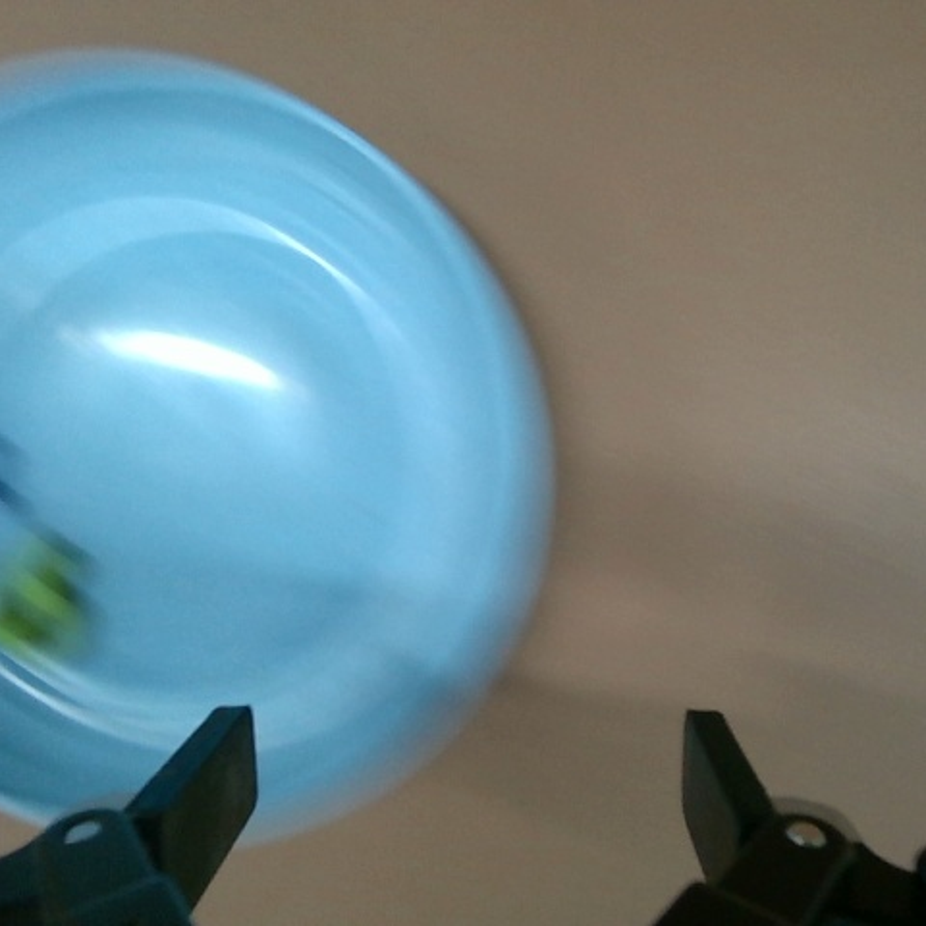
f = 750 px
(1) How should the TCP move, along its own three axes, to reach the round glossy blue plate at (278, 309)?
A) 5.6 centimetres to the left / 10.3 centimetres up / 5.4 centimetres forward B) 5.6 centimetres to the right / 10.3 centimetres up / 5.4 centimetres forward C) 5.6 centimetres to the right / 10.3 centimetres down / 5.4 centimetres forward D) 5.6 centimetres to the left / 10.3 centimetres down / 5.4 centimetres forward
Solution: A)
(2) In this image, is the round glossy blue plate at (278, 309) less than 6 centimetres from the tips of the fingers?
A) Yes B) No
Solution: B)
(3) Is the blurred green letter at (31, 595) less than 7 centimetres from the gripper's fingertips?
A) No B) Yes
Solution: A)
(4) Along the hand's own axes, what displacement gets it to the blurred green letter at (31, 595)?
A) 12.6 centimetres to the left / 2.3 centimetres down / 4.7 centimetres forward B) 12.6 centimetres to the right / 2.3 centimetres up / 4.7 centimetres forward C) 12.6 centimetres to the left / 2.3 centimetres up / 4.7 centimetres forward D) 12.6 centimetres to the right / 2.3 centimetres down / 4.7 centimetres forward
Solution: C)
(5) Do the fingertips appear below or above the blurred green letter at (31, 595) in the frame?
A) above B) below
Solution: B)
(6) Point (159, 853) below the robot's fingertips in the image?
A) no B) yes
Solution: B)
